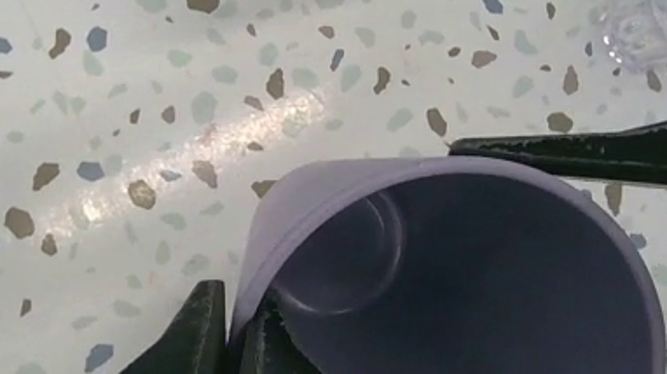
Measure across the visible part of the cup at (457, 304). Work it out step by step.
True span: about 8.4 cm
Edges: (236, 297), (660, 311)
Apparent span = sqrt((660 - 236)^2 + (311 - 297)^2) = 424 px
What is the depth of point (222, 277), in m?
0.411
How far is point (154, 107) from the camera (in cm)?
41.6
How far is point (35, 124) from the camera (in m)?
0.397
